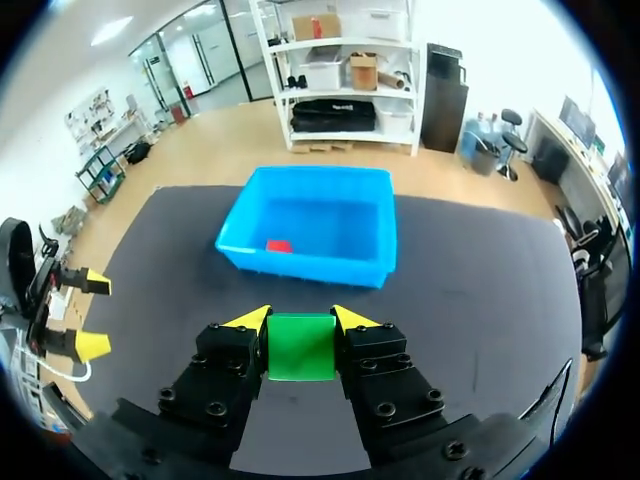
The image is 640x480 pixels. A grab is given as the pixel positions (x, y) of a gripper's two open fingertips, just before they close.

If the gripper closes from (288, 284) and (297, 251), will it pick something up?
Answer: Yes

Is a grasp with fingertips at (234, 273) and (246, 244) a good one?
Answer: No

